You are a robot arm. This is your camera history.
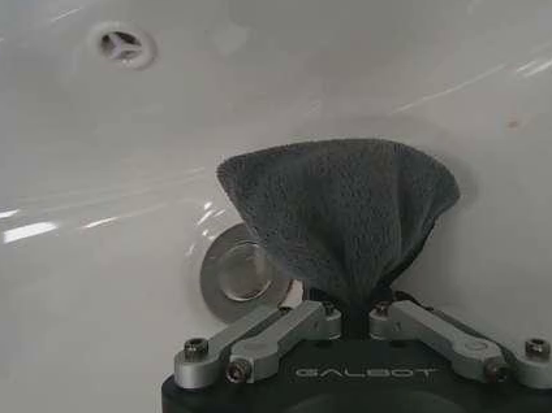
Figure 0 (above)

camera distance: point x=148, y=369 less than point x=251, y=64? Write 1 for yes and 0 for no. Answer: 0
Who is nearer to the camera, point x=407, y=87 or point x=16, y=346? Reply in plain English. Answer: Of point x=16, y=346 and point x=407, y=87, the one nearer the lens is point x=407, y=87.
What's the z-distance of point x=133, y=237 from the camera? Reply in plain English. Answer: The estimated depth of point x=133, y=237 from the camera is 32.6 cm.
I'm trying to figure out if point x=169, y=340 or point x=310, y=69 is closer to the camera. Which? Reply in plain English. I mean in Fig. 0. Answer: Comparing how far point x=169, y=340 and point x=310, y=69 are from the camera, the nearer is point x=310, y=69.
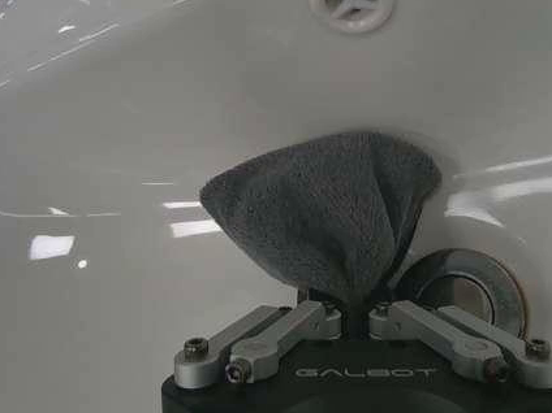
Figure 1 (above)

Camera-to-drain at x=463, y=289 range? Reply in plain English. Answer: The range from the camera to the drain at x=463, y=289 is 21.8 cm.
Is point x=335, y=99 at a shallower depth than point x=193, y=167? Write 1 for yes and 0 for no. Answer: 1
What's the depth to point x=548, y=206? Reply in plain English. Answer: The range from the camera to point x=548, y=206 is 20.5 cm.
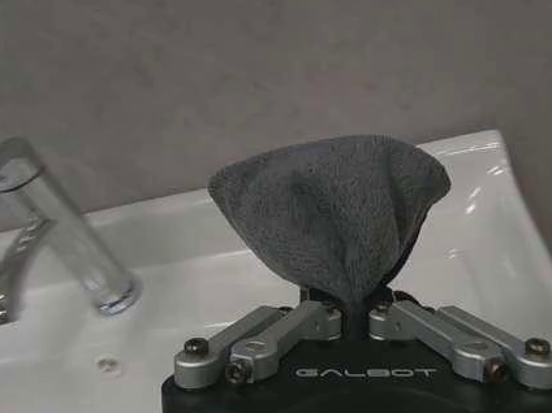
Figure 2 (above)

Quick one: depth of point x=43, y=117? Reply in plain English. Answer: By my estimate, point x=43, y=117 is 47.3 cm from the camera.
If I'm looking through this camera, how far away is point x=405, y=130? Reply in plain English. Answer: Point x=405, y=130 appears at a camera distance of 45.2 cm.
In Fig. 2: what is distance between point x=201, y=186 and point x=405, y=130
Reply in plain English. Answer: Measured in 3D, the distance from point x=201, y=186 to point x=405, y=130 is 20.5 cm.
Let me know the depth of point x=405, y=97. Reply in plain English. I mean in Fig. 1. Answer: The camera is separated from point x=405, y=97 by 20.2 cm.
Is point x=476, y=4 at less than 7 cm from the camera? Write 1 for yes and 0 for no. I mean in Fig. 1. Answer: 0
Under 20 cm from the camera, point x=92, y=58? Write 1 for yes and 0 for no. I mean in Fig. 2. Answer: 0
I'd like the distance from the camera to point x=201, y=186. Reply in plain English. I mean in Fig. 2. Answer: By my estimate, point x=201, y=186 is 50.9 cm from the camera.
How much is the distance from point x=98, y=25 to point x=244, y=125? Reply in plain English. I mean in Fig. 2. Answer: Straight-line distance, point x=98, y=25 to point x=244, y=125: 14.4 cm.
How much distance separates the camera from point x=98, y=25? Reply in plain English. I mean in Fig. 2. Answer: Point x=98, y=25 is at a depth of 41.6 cm.
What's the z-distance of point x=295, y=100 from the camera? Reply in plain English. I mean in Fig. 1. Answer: The picture puts point x=295, y=100 at a depth of 21.7 cm.
